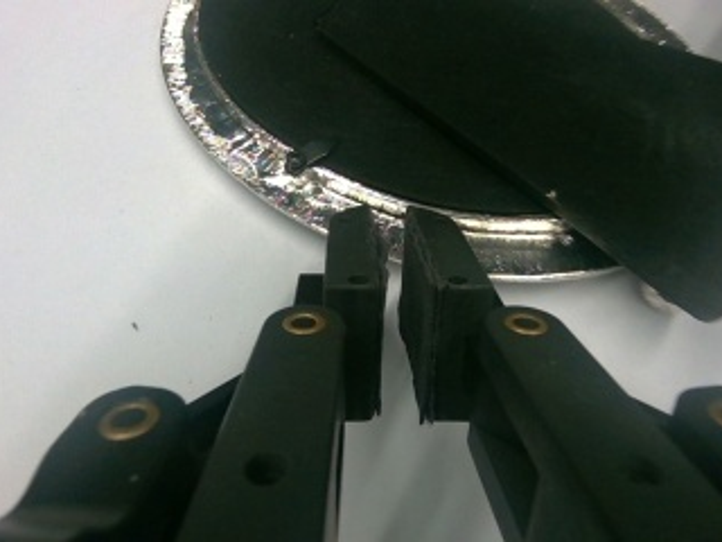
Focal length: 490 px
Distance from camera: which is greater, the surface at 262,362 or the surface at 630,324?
the surface at 630,324

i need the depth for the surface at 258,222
0.133 metres

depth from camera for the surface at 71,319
0.123 metres

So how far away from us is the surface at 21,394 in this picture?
0.115 metres

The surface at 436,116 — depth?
0.114 metres

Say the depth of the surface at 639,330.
0.113 metres

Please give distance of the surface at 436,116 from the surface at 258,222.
0.054 metres

